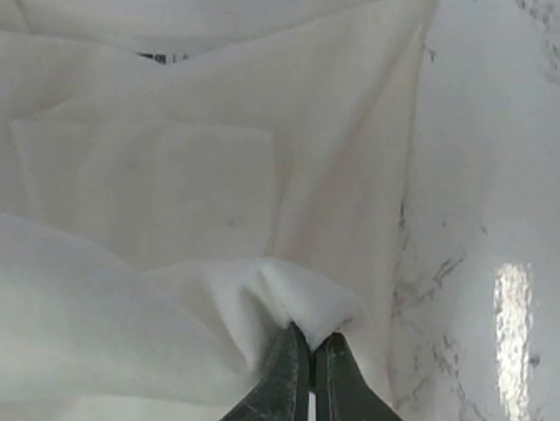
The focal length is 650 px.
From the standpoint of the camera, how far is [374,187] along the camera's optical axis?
0.944ft

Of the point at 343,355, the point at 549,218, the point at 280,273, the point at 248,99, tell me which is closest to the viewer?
the point at 343,355

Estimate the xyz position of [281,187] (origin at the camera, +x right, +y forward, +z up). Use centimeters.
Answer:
(0.1, 29.4, 1.0)

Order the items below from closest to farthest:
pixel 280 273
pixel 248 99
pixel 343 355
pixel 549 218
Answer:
pixel 343 355
pixel 280 273
pixel 549 218
pixel 248 99

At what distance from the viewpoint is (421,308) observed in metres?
0.288

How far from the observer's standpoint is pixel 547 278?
0.902ft

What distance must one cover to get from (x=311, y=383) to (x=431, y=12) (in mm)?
210

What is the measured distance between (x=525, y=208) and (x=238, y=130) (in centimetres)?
13.1

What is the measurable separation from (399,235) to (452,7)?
3.92 inches

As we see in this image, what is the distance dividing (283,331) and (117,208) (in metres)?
0.183

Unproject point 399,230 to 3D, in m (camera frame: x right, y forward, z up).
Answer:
(0.054, 0.288, -0.009)

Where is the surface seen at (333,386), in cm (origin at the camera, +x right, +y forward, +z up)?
(0.9, 10.7, -3.0)

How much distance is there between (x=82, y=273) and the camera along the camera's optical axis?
0.566 ft

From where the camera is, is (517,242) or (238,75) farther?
(238,75)

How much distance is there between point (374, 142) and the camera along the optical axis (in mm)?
287

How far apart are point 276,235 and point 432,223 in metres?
0.070

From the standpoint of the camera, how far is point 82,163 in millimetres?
313

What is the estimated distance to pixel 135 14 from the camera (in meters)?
0.308

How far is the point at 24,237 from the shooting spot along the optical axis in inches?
7.11

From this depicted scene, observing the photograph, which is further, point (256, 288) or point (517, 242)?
point (517, 242)

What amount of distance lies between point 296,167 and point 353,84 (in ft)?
0.144

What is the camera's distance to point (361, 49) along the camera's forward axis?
28.5 cm

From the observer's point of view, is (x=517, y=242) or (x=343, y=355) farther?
(x=517, y=242)
